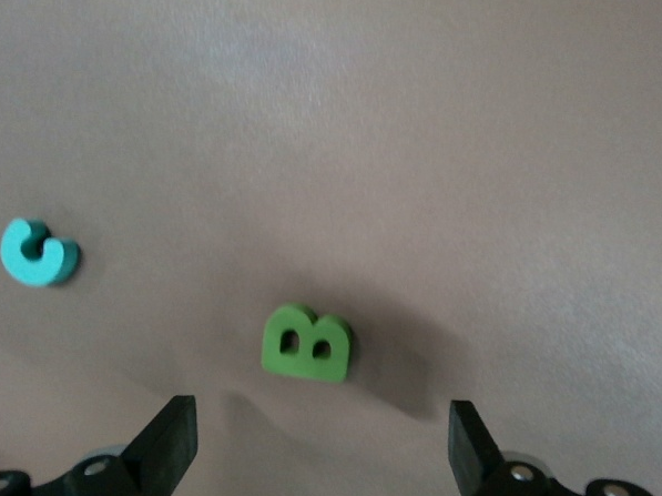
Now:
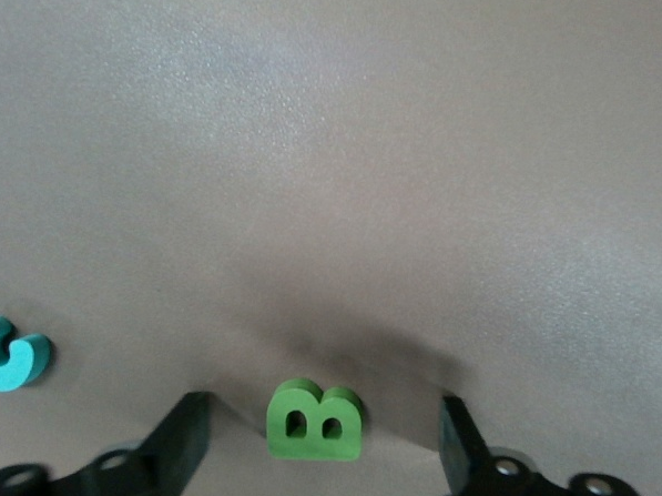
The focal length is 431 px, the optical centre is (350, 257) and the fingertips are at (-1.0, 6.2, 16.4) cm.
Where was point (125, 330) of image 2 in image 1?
[146, 245]
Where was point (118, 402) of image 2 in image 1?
[132, 310]
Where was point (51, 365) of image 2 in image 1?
[77, 268]
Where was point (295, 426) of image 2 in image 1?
[288, 344]
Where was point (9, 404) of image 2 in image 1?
[36, 300]
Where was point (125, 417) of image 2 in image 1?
[138, 326]
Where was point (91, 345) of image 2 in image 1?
[114, 254]
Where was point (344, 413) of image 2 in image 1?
[335, 338]
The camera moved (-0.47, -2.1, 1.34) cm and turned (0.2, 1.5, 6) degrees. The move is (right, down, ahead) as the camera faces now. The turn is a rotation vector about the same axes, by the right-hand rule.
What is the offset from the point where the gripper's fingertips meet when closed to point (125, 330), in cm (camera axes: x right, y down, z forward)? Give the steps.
Match in image 1: (146, 245)
Lens distortion: small
With the camera's turn undone = (146, 245) rotated by (-0.2, -1.5, -6) degrees = (132, 269)
Disparity in y = 269 - 330 = -61 px
Pixels from centre = 269 - 257 = 12 px
Depth = (focal length · move down - pixels from centre · move ahead) / disparity = (431 · (-2.1) - 12 · 1.34) / (-61) = (-905.1 - 16.08) / (-61) = -921.18 / (-61) = 15.1 cm
Right of the camera = (x - centre x) · depth / focal length = (125 - 350) · 15.1 / 431 = -7.9 cm
Down from the camera = (y - centre y) · depth / focal length = (330 - 257) · 15.1 / 431 = 2.6 cm
Offset = (right, down, depth) - fingertips = (-7.9, 2.6, 15.1) - (-1.0, 6.2, 16.4) = (-6.9, -3.6, -1.3) cm
Between the fingers? no
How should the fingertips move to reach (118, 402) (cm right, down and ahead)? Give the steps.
Match in image 1: (132, 310)
Lens distortion: small
With the camera's turn undone = (132, 310) rotated by (-0.2, -1.5, -6) degrees = (124, 336)
Disparity in y = 336 - 402 = -66 px
Pixels from centre = 336 - 257 = 79 px
Depth = (focal length · move down - pixels from centre · move ahead) / disparity = (431 · (-2.1) - 79 · 1.34) / (-66) = (-905.1 - 105.86) / (-66) = -1010.96 / (-66) = 15.3 cm
Right of the camera = (x - centre x) · depth / focal length = (118 - 350) · 15.3 / 431 = -8.2 cm
Down from the camera = (y - centre y) · depth / focal length = (402 - 257) · 15.3 / 431 = 5.1 cm
Offset = (right, down, depth) - fingertips = (-8.2, 5.1, 15.3) - (-1.0, 6.2, 16.4) = (-7.2, -1.1, -1.1) cm
Between the fingers? no
